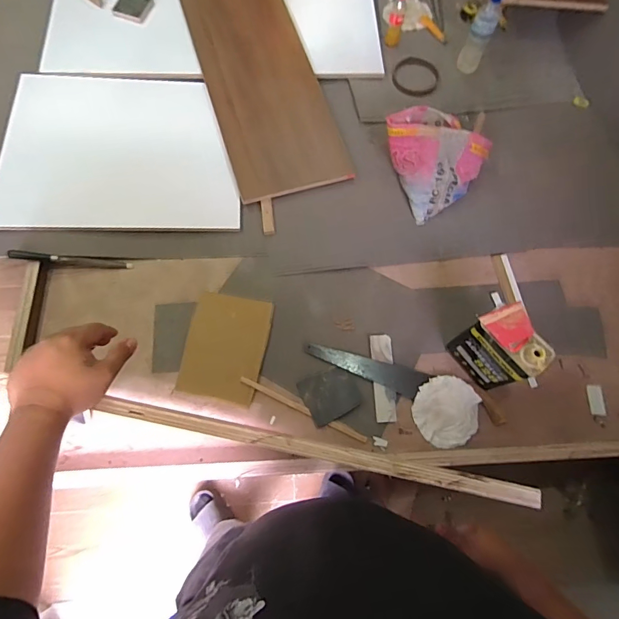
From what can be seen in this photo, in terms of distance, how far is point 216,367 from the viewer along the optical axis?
1.08 m

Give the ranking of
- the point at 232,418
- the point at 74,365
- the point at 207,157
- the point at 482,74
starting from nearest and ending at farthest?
the point at 74,365
the point at 232,418
the point at 207,157
the point at 482,74

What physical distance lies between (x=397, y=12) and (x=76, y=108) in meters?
1.12

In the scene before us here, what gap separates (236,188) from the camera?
1252 mm

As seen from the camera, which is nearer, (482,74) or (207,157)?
(207,157)

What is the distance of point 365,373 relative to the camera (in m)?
1.08

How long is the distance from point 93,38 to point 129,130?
0.41 m

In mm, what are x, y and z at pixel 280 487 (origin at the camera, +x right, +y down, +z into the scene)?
(-95, 578, 1294)

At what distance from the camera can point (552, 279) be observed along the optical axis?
3.928ft

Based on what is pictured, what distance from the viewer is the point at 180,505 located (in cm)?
136.5

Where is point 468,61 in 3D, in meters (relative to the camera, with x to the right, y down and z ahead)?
(0.578, -0.900, 1.448)

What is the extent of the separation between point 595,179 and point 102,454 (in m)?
1.73

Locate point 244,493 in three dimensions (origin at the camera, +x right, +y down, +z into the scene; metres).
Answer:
(-0.208, 0.589, 1.279)

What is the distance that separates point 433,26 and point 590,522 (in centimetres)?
179.8

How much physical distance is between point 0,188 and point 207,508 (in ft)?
3.71

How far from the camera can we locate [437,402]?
103.4cm

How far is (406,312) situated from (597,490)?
76.8 centimetres

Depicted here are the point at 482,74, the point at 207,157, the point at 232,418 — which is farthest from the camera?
the point at 482,74

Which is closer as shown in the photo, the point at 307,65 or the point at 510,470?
the point at 510,470

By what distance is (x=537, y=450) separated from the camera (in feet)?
3.24

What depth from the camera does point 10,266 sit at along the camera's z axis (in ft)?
5.07

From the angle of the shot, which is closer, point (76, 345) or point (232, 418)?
point (76, 345)

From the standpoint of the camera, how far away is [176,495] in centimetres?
137.0
